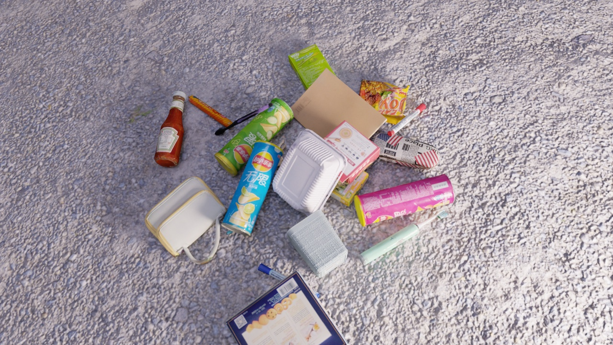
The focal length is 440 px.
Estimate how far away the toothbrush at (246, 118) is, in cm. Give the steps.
Edge pixels: (215, 134), (272, 104)
True size across the line of sight ≈ 16.0 cm
Size in the image = sqrt((272 - 215)^2 + (134 - 104)^2) = 64 px
Distance = focal length * true size / size in the image = 440 * 16.0 / 64 = 110.0 cm
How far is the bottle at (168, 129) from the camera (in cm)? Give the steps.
Edge pixels: (179, 90), (165, 166)
True size across the line of sight ≈ 19.5 cm
Size in the image = sqrt((179 - 165)^2 + (166 - 90)^2) = 77 px
Distance = focal length * true size / size in the image = 440 * 19.5 / 77 = 111.4 cm
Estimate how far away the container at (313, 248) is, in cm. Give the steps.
Edge pixels: (302, 219), (334, 268)
True size across the line of sight ≈ 12.6 cm
Size in the image = sqrt((334 - 302)^2 + (268 - 219)^2) = 59 px
Distance = focal length * true size / size in the image = 440 * 12.6 / 59 = 94.0 cm
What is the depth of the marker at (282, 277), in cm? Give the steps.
Edge pixels: (258, 266), (320, 296)
True size across the line of sight ≈ 14.9 cm
Size in the image = sqrt((320 - 258)^2 + (296 - 266)^2) = 69 px
Distance = focal length * true size / size in the image = 440 * 14.9 / 69 = 95.0 cm
